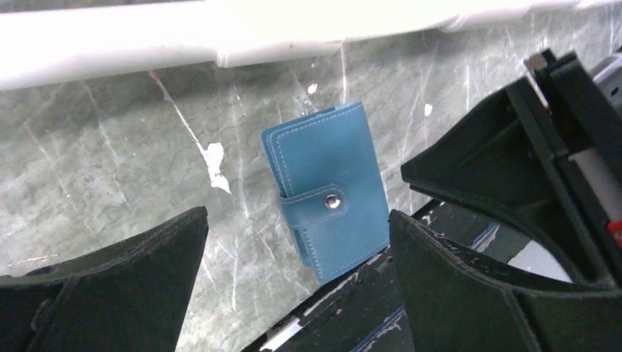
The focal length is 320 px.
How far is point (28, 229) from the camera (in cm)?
16.3
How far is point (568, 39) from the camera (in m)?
0.330
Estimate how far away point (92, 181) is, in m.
0.172
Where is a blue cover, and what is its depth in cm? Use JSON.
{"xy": [318, 147], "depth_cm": 19.3}
